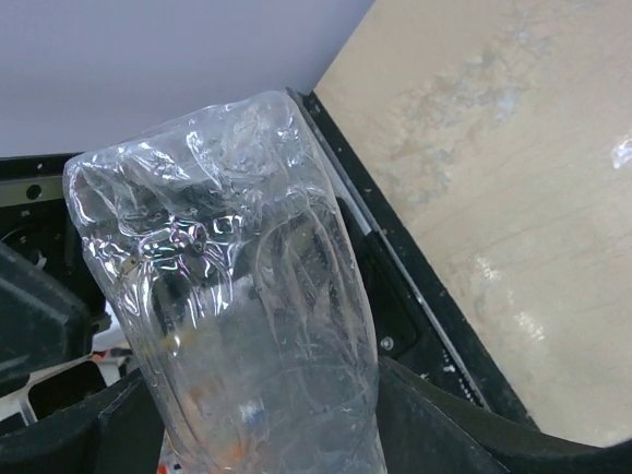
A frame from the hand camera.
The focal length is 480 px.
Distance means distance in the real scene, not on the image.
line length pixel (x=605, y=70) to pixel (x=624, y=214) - 11.6 cm.
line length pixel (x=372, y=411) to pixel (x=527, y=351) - 32.5 cm.
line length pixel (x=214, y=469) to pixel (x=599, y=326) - 35.1 cm.
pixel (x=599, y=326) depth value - 37.3 cm.
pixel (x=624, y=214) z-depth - 37.0 cm.
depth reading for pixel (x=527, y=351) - 40.8 cm.
